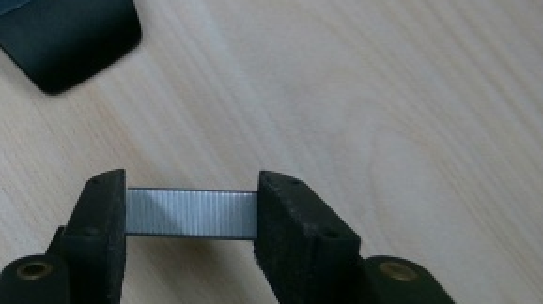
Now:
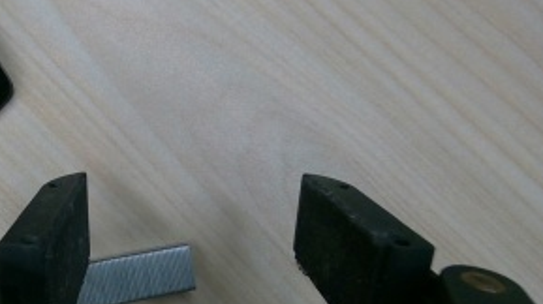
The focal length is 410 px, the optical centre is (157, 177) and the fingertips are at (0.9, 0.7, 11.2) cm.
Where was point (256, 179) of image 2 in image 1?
[343, 159]
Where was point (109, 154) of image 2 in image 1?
[214, 110]
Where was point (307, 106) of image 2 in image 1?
[406, 101]
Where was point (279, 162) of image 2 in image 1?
[368, 147]
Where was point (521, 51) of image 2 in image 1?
out of view
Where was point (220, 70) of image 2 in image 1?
[329, 53]
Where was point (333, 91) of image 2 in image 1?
[434, 91]
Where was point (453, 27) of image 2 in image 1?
out of view
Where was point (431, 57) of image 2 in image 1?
out of view
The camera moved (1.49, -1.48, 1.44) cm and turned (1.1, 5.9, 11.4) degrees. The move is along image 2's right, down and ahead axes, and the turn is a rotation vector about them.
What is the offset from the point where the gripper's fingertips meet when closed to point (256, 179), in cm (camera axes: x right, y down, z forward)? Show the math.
Same point in image 1: (343, 159)
Lens distortion: small
Corrected for the turn = (343, 159) rotated by (-1.1, -5.9, -11.4) degrees = (288, 137)
Disparity in y = 137 − 179 = -42 px
Pixels from centre = 137 − 177 = -40 px
Depth = (focal length × move down − pixels from centre × move ahead) / disparity = (410 × (-1.48) − (-40) × 1.44) / (-42) = (-606.8 − (-57.6)) / (-42) = -549.2 / (-42) = 13.1 cm
Right of the camera = (x − centre x) × depth / focal length = (256 − 157) × 13.1 / 410 = 3.2 cm
Down from the camera = (y − centre y) × depth / focal length = (179 − 177) × 13.1 / 410 = 0.1 cm
From the fingertips = (right, down, depth) − fingertips = (3.2, 0.1, 13.1) − (0.9, 0.7, 11.2) = (2.3, -0.6, 1.9) cm
Between the fingers? no
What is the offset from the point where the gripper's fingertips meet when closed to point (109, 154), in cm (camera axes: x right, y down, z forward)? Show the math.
Same point in image 1: (214, 110)
Lens distortion: small
Corrected for the turn = (214, 110) rotated by (-1.1, -5.9, -11.4) degrees = (158, 113)
Disparity in x = 158 − 109 = 49 px
Pixels from centre = 158 − 157 = 1 px
Depth = (focal length × move right − pixels from centre × move ahead) / disparity = (410 × 1.49 − 1 × 1.44) / 49 = (610.9 − 1.44) / 49 = 609.46 / 49 = 12.4 cm
Right of the camera = (x − centre x) × depth / focal length = (109 − 157) × 12.4 / 410 = -1.5 cm
Down from the camera = (y − centre y) × depth / focal length = (154 − 177) × 12.4 / 410 = -0.7 cm
From the fingertips = (right, down, depth) − fingertips = (-1.5, -0.7, 12.4) − (0.9, 0.7, 11.2) = (-2.4, -1.4, 1.2) cm
Between the fingers? no
